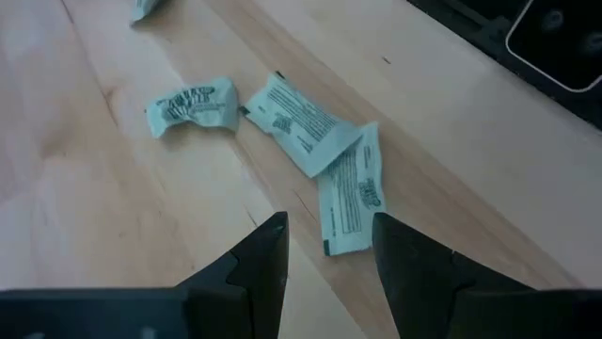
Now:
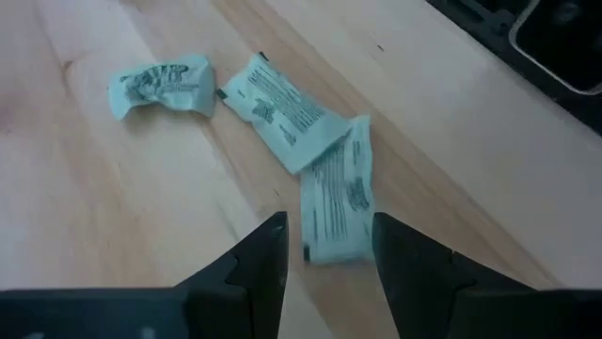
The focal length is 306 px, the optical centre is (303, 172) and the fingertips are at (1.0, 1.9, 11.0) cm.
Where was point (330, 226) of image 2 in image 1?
[346, 223]
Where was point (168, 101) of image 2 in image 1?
[199, 119]
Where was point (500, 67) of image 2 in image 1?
[499, 70]
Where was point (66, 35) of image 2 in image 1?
[107, 66]
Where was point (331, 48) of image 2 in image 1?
[341, 63]
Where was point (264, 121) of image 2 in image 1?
[283, 132]
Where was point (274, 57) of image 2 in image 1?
[289, 75]
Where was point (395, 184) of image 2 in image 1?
[404, 183]
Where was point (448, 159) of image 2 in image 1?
[452, 159]
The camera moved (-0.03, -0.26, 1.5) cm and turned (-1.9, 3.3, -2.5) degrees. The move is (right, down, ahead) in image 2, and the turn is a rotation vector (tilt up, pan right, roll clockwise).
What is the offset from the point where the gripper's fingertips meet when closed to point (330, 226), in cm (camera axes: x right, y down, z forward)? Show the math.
Same point in image 1: (346, 223)
Lens distortion: small
Corrected for the turn = (346, 223) rotated by (1.9, -3.3, 2.5) degrees = (326, 214)
Disparity in y = 214 - 226 = -12 px
Pixels from centre = 214 - 172 = 42 px
Depth = (focal length * move down - pixels from centre * move ahead) / disparity = (306 * (-0.26) - 42 * 1.5) / (-12) = (-79.56 - 63) / (-12) = -142.56 / (-12) = 11.9 cm
Right of the camera = (x - centre x) * depth / focal length = (330 - 303) * 11.9 / 306 = 1.1 cm
Down from the camera = (y - centre y) * depth / focal length = (226 - 172) * 11.9 / 306 = 2.1 cm
Offset = (right, down, depth) - fingertips = (1.1, 2.1, 11.9) - (1.0, 1.9, 11.0) = (0.1, 0.2, 0.9) cm
Is that point where the fingertips would close? maybe
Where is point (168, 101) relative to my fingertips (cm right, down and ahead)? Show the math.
Same point in image 1: (199, 119)
Lens distortion: small
Corrected for the turn = (199, 119) rotated by (1.9, -3.3, 2.5) degrees = (181, 102)
Disparity in x = 181 - 168 = 13 px
Pixels from centre = 181 - 303 = -122 px
Depth = (focal length * move right - pixels from centre * move ahead) / disparity = (306 * (-0.03) - (-122) * 1.5) / 13 = (-9.18 - (-183)) / 13 = 173.82 / 13 = 13.4 cm
Right of the camera = (x - centre x) * depth / focal length = (168 - 303) * 13.4 / 306 = -5.9 cm
Down from the camera = (y - centre y) * depth / focal length = (101 - 172) * 13.4 / 306 = -3.1 cm
Offset = (right, down, depth) - fingertips = (-5.9, -3.1, 13.4) - (1.0, 1.9, 11.0) = (-6.9, -5.0, 2.4) cm
Is that point where the fingertips would close? no
